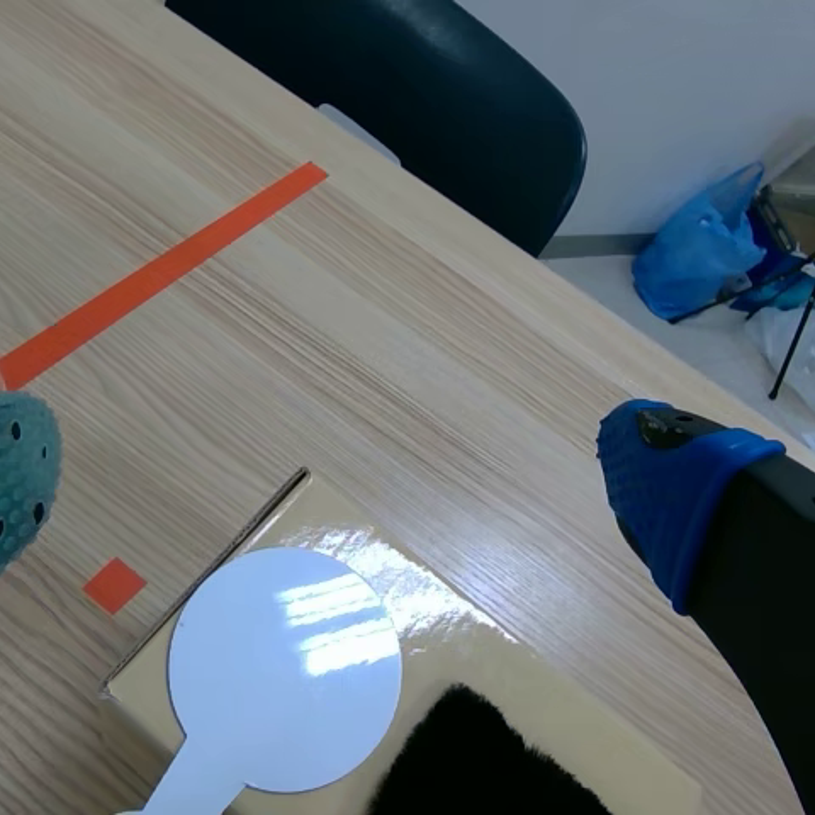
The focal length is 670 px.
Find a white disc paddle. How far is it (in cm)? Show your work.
Position in the image: (284, 649)
Edges: (169, 672), (394, 709)
Size in the image = √((394 - 169)² + (709 - 672)²) = 228 px
True size ≈ 6.6 cm
Depth = focal length × true size / size in the image = 670 × 6.6 / 228 = 19.4 cm
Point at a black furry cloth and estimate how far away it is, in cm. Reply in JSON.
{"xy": [466, 763], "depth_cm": 19.2}
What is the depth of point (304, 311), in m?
0.416
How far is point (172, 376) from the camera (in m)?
0.360
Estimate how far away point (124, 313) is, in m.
0.373
